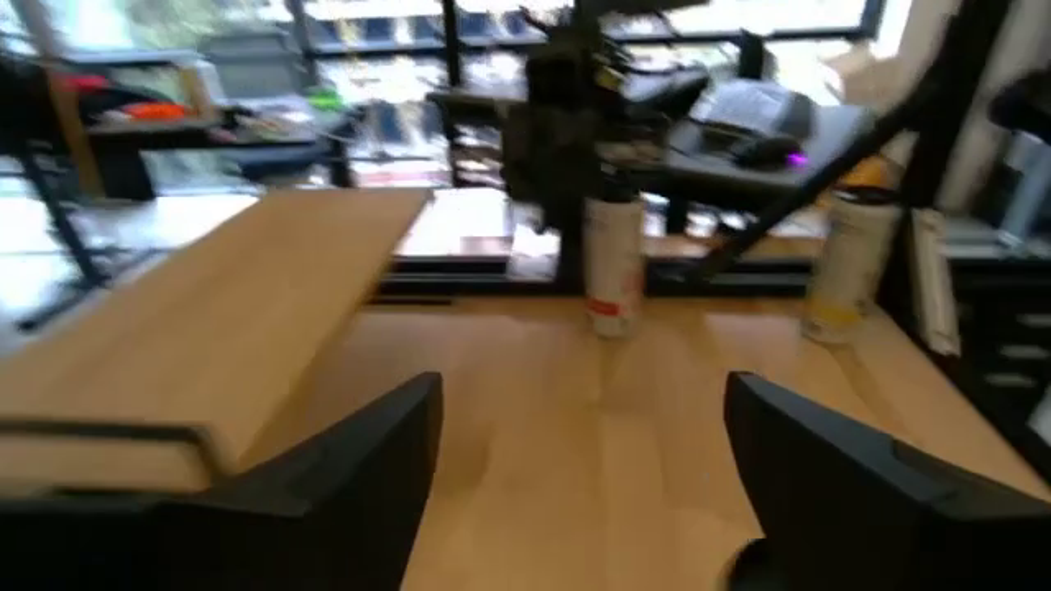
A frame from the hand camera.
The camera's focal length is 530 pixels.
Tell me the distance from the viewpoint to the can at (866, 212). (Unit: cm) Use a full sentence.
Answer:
Looking through the camera, the can at (866, 212) is about 47.6 cm away.
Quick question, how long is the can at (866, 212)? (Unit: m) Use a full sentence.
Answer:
In the real world, the longest dimension of the can at (866, 212) is about 0.159 m.
